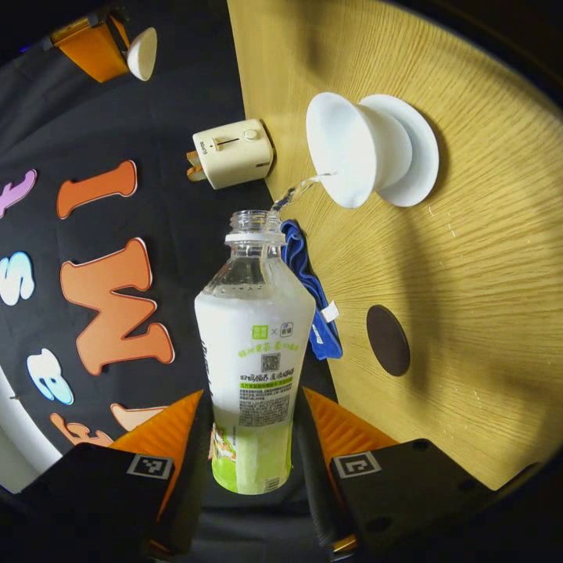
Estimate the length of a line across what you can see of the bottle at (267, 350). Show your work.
Actual size ≈ 4.5 cm
Edge pixels: (205, 357), (305, 346)
Apparent size = √((305 - 205)² + (357 - 346)²) = 101 px
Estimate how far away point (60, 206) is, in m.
0.60
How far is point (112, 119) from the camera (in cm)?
55.7
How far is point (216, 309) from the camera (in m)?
0.10
